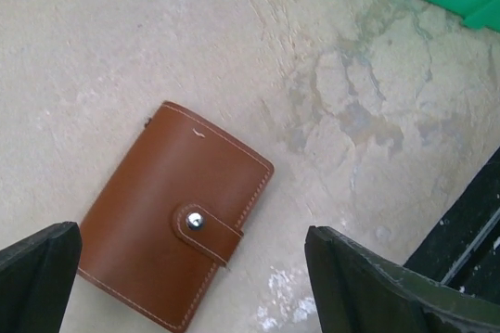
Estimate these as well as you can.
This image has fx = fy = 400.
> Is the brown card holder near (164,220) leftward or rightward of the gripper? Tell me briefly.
Hmm, left.
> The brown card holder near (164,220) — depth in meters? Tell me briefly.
Maybe 0.208 metres.
